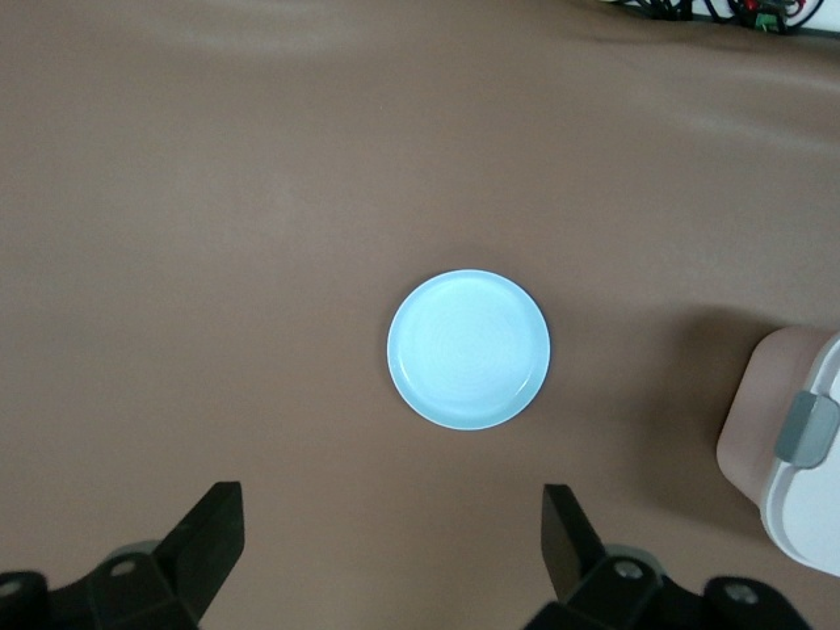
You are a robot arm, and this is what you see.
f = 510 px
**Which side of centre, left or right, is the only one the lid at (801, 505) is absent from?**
left

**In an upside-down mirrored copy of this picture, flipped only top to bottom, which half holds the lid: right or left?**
right

